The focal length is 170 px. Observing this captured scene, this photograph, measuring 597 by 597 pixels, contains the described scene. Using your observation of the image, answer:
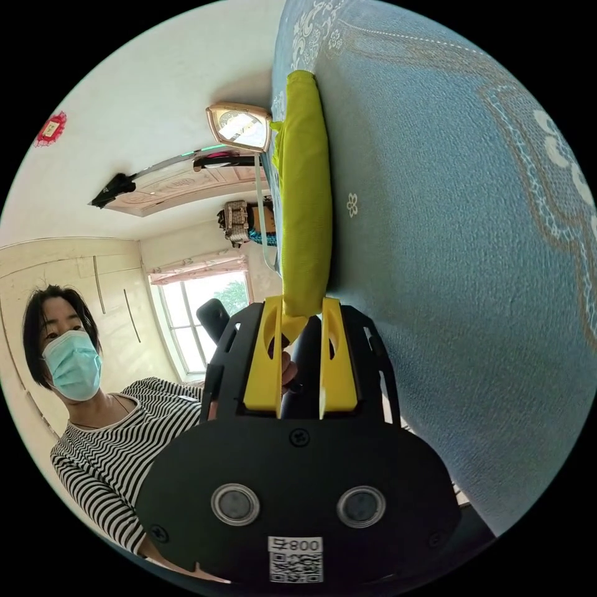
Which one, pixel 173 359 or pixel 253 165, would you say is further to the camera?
pixel 173 359

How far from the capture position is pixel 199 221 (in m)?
3.038

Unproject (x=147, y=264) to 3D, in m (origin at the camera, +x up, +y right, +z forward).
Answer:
(0.941, -3.693, 3.171)

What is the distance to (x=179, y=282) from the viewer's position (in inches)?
146.57

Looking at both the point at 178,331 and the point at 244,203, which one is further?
the point at 178,331

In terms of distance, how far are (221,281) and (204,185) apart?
2.385 m

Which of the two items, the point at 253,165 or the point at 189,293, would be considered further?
the point at 189,293

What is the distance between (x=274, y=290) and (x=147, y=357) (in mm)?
3573

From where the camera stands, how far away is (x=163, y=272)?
3.263 metres

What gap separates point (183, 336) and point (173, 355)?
64.1cm

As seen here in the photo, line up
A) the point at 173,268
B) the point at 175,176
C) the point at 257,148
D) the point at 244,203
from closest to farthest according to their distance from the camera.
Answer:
1. the point at 257,148
2. the point at 175,176
3. the point at 244,203
4. the point at 173,268

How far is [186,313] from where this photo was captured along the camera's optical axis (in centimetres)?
401.7

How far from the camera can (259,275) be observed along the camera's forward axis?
376.3 centimetres

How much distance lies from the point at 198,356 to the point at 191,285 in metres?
2.160

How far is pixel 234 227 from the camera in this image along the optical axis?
250.8 centimetres

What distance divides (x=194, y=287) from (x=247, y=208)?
7.982ft

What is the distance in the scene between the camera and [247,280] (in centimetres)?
375.3

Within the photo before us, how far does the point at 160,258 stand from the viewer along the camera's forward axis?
3.186 m

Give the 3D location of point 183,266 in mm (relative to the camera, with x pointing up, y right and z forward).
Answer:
(822, -2605, 3290)

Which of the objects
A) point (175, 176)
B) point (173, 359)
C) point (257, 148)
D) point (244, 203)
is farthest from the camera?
point (173, 359)

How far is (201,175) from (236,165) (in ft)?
2.016

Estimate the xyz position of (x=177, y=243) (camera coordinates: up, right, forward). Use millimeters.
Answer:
(1332, -2738, 3164)

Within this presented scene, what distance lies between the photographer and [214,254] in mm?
3362
